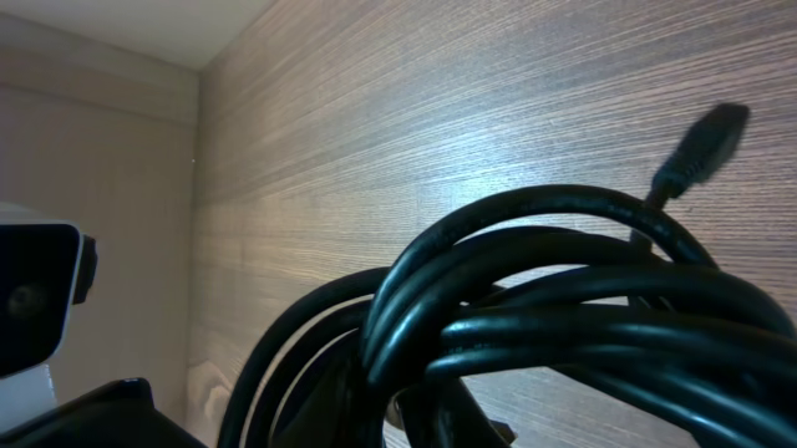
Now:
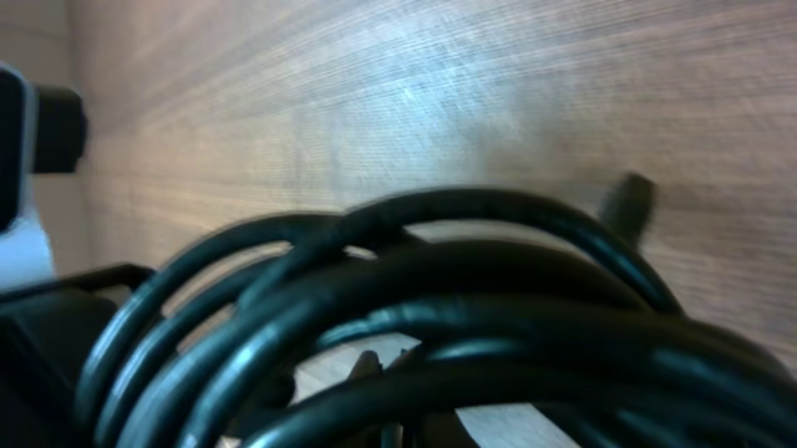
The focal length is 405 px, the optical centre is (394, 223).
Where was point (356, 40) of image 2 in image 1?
[476, 135]
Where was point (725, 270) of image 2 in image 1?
[789, 299]
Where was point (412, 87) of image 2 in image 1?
[525, 170]
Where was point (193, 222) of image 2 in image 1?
[309, 274]
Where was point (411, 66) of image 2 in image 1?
[524, 155]
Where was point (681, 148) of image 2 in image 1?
[743, 213]
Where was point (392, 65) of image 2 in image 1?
[508, 153]
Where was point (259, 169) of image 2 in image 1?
[381, 230]
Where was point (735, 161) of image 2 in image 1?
[785, 221]
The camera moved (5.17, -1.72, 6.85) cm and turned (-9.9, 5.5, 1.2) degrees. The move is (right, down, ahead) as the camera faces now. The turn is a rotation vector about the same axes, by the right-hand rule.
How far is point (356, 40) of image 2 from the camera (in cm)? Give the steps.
Match in image 1: (476, 135)
Lens distortion: small
Corrected for the turn = (476, 135) rotated by (9.9, -5.5, -1.2) degrees = (437, 59)
Shift in x = 437 - 356 = 81 px
Pixels from centre = 437 - 394 = 43 px
Depth = (focal length × move right - pixels from centre × move ahead) / shift = (405 × 5.17 - 43 × 6.85) / 81 = (2093.85 - 294.55) / 81 = 1799.3 / 81 = 22.2 cm
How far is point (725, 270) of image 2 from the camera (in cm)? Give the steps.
Match in image 1: (789, 299)
Lens distortion: small
Corrected for the turn = (789, 299) rotated by (9.9, -5.5, -1.2) degrees = (715, 218)
Shift in y = 218 - 270 = -52 px
Pixels from centre = 218 - 223 = -5 px
Depth = (focal length × move down - pixels from centre × move ahead) / shift = (405 × (-1.72) - (-5) × 6.85) / (-52) = (-696.6 - (-34.25)) / (-52) = -662.35 / (-52) = 12.7 cm
